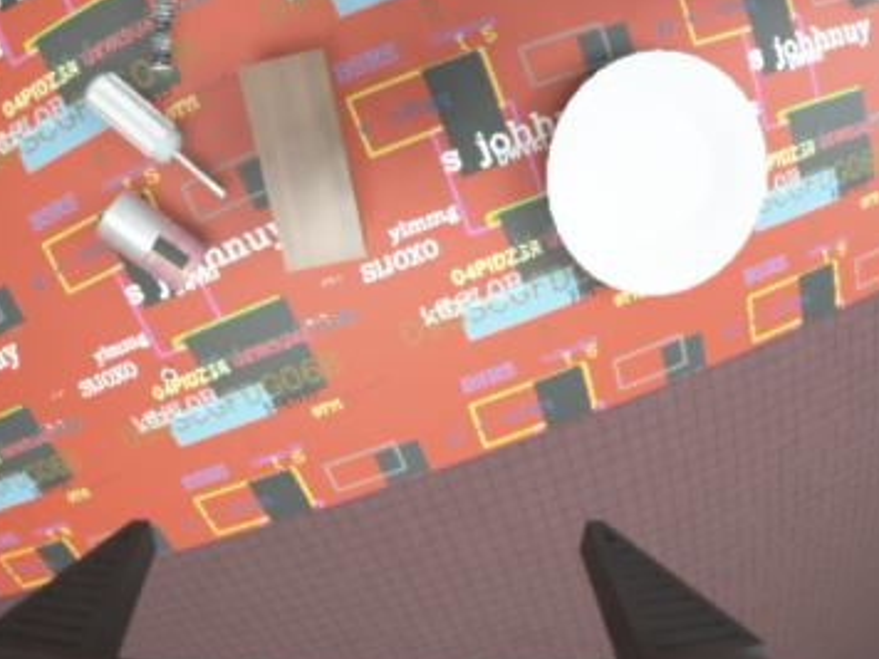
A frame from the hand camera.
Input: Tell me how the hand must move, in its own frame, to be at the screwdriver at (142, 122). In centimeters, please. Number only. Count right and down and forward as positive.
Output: [-12, -7, +24]
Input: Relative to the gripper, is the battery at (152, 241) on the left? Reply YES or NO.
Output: YES
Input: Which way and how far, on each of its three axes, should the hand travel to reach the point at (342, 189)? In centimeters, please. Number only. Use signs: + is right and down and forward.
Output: [-1, -4, +21]
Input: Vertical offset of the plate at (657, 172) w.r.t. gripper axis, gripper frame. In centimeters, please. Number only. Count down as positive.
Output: -5
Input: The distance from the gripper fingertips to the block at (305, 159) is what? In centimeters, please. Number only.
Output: 22
